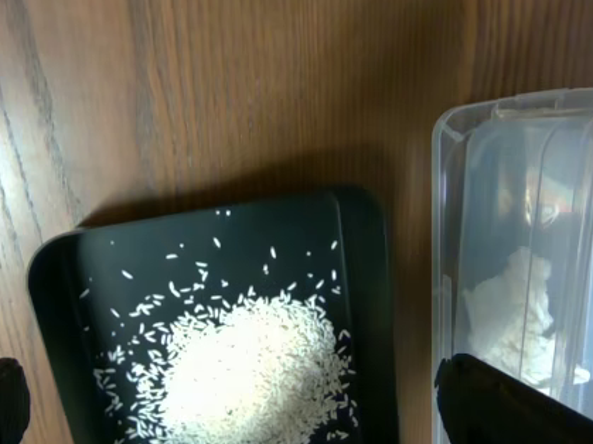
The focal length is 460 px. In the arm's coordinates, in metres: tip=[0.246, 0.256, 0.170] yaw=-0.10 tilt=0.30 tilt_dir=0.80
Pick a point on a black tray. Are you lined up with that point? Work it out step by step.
Black tray: pixel (293, 224)
Going straight down, the gripper lands at: (170, 207)
Error right in the image ~ 0.074 m
Error up in the image ~ -0.012 m
Image right, in the arm's axes = (cos(yaw), sin(yaw)) = (cos(-0.10), sin(-0.10)) = (0.995, -0.100)
Image up, in the arm's axes = (-sin(yaw), cos(yaw)) = (0.100, 0.995)
Move = error right * image right + error up * image up = 0.074 * (0.995, -0.100) + (-0.012) * (0.100, 0.995) = (0.072, -0.019) m
Goal = tip + move = (0.246, 0.256) + (0.072, -0.019) = (0.318, 0.237) m
Length of the move = sqrt(0.072**2 + (-0.019)**2) = 0.074 m
Lined up (within 0.02 m)? 0.074 >= 0.02, so no
